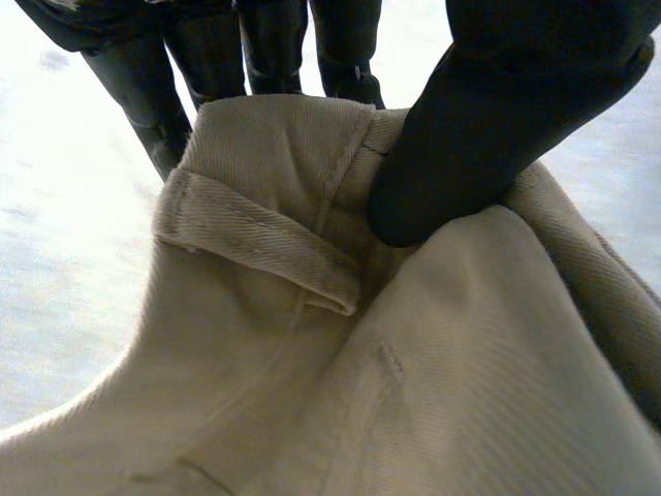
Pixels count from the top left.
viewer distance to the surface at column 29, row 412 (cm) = 50.0
